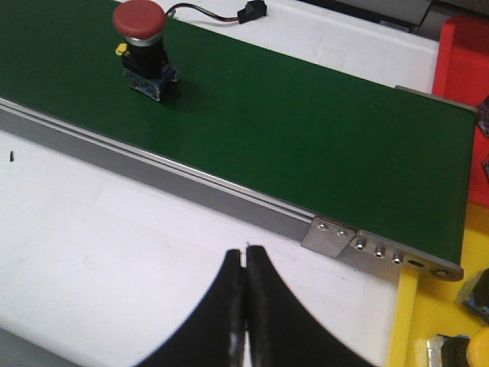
Side offset from my fingertips to the yellow button at column 479, row 339?
A) 15.0cm to the right
B) 15.0cm to the left
Answer: A
How far in front of the tool tip does the yellow button at column 479, row 339 sit along the approach axis, ignoring sideways offset?
A) 9.5cm
B) 4.9cm
C) 18.6cm
Answer: A
